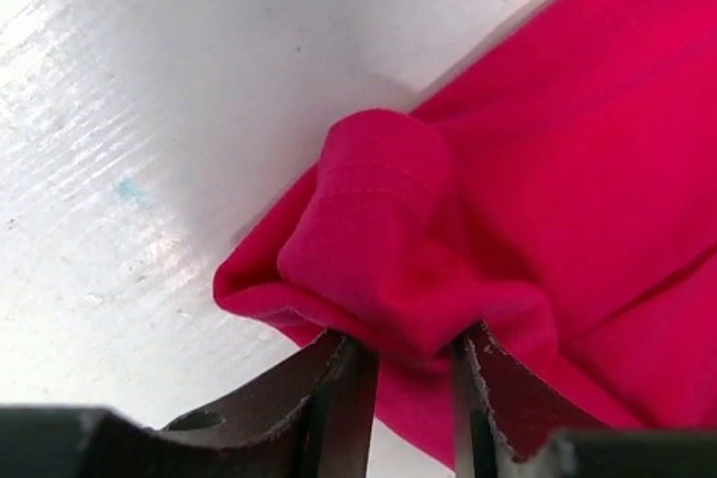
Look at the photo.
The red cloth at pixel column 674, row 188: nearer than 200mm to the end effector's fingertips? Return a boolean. true
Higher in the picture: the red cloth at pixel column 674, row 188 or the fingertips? the red cloth at pixel column 674, row 188
